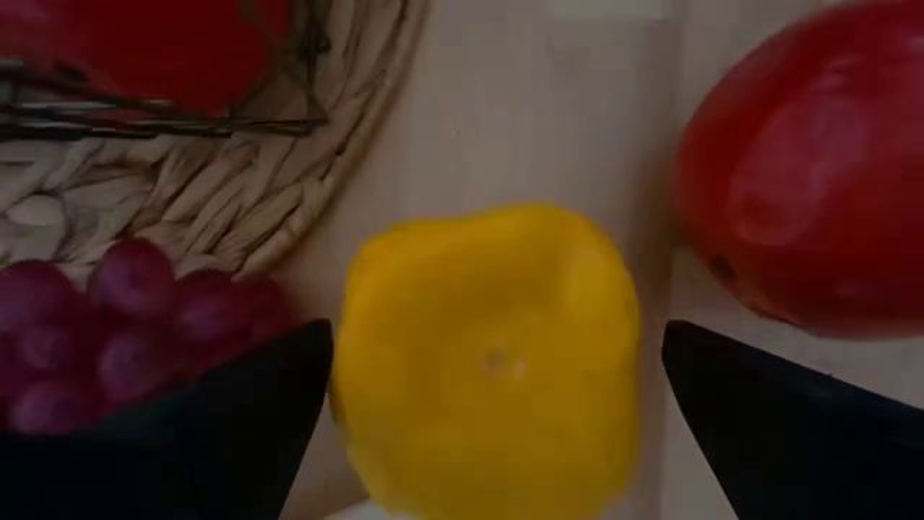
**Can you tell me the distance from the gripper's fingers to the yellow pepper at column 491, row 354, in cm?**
Roughly 1.0 cm

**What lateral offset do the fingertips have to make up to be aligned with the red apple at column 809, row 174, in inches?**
2.4 in right

